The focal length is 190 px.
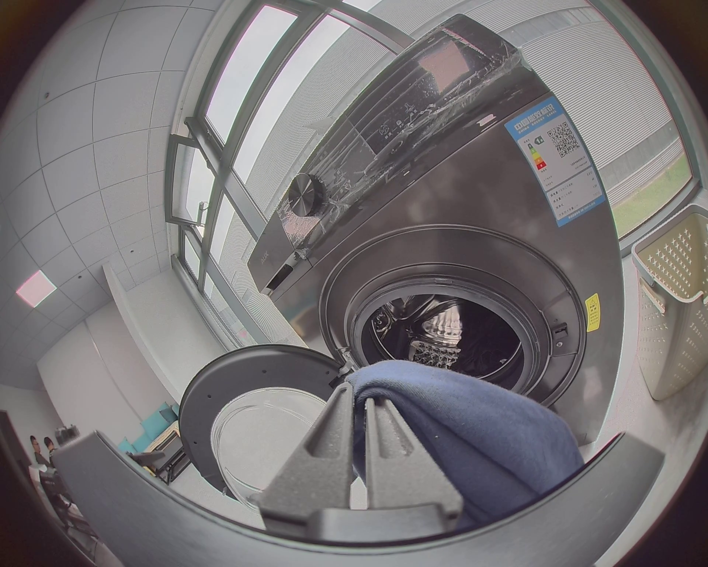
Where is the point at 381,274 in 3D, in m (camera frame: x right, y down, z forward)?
(0.037, -0.011, 0.266)

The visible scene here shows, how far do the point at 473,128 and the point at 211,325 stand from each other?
161.30 inches

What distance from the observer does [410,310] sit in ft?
2.065

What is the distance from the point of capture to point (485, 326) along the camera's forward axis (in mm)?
415

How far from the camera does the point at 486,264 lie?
0.189 meters

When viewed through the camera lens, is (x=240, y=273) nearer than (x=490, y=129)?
No

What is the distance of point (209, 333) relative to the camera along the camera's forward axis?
2951 millimetres

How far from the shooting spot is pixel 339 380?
14.88 inches

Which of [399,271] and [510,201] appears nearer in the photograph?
[510,201]

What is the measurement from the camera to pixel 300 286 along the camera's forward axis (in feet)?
1.165

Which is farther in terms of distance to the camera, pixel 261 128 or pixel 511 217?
pixel 261 128

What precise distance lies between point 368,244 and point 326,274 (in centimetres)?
9.7

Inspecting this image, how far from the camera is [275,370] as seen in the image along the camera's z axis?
337mm

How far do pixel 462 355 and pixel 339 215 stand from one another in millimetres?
449

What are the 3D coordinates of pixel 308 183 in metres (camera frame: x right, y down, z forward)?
(-0.061, -0.128, 0.226)

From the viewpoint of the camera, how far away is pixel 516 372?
9.93 inches

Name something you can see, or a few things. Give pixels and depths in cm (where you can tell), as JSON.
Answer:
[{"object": "basket", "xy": [675, 295]}, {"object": "blue garment", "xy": [472, 435]}, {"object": "drum", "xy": [443, 340], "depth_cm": 57.9}]

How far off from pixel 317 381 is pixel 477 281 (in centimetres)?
34.0
